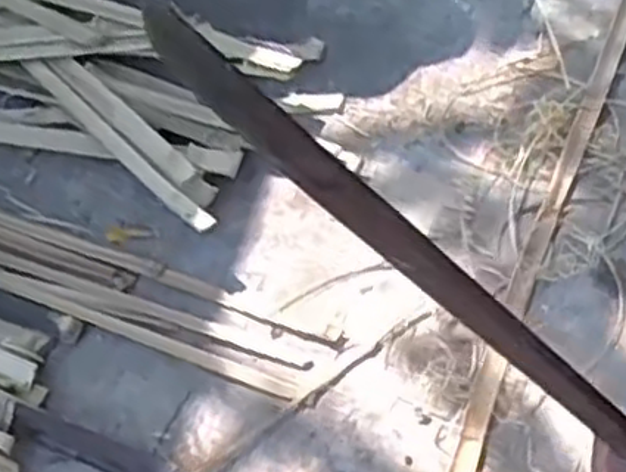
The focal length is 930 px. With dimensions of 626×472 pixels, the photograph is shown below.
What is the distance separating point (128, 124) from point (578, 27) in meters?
0.672

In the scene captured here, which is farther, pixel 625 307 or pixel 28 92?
pixel 28 92

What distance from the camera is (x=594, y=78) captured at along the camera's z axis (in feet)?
4.208

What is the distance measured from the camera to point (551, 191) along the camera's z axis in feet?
3.866

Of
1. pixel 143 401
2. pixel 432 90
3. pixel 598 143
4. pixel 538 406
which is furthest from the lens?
pixel 432 90

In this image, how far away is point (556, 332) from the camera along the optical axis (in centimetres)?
103.8

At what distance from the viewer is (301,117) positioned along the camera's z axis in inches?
52.57

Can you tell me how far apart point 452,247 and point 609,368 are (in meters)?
0.247

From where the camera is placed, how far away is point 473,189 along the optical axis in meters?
1.196

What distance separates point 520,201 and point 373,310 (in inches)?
9.50

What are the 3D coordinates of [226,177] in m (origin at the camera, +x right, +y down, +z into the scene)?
(-0.115, -0.077, 1.253)

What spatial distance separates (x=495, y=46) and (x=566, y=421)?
0.629m

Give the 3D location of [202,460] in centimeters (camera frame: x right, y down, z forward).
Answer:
(-12.2, 25.0, 103.9)

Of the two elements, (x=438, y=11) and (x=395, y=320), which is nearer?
(x=395, y=320)

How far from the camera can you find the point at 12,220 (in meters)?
1.306

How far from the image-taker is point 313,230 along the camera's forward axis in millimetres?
1222

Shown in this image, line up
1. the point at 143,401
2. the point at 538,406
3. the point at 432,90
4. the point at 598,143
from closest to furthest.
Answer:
the point at 538,406
the point at 143,401
the point at 598,143
the point at 432,90

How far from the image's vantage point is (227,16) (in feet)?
5.149

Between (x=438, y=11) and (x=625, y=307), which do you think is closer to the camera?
(x=625, y=307)

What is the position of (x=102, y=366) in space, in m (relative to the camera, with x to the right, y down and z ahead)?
(-0.251, 0.156, 1.131)

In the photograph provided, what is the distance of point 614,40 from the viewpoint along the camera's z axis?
1316 millimetres

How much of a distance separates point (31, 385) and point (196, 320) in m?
0.201

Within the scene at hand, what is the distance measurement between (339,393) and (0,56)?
2.628 feet
